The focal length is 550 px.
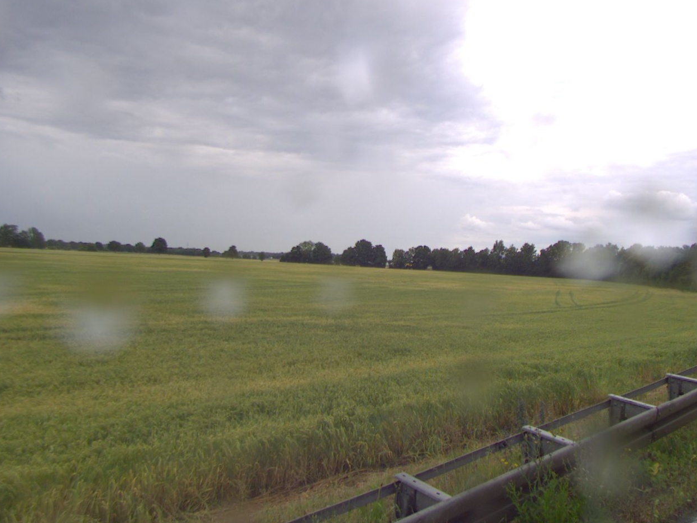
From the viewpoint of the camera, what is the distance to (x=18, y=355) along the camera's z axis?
1224 cm

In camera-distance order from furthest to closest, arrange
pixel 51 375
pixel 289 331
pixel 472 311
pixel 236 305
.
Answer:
1. pixel 472 311
2. pixel 236 305
3. pixel 289 331
4. pixel 51 375

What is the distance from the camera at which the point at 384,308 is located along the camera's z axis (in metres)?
32.1

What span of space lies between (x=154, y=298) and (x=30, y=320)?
1205 cm

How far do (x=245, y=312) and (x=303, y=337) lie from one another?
32.6 ft

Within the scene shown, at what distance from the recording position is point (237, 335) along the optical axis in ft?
57.3

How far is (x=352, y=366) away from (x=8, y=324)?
11425 millimetres

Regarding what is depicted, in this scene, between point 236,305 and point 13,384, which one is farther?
point 236,305

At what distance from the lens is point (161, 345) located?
1475 centimetres

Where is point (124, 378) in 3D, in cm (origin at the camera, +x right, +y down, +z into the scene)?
(-432, 218, 1071)

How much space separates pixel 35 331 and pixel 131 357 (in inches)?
209

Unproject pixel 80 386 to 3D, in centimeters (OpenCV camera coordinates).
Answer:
(-482, 218, 1003)

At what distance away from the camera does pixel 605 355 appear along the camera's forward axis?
48.5 ft

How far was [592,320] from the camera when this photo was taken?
1197 inches

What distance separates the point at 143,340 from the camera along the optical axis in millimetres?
15697

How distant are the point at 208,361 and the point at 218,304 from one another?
1763 cm

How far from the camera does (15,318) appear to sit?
18.5 meters

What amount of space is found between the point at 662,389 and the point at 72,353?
13084mm

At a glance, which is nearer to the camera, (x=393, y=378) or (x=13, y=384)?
(x=13, y=384)

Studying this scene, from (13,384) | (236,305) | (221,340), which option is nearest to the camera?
(13,384)

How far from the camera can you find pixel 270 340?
16526 mm

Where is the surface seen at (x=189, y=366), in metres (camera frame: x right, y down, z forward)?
(-3.41, 2.18, 11.89)

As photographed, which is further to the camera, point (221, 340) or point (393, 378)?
point (221, 340)
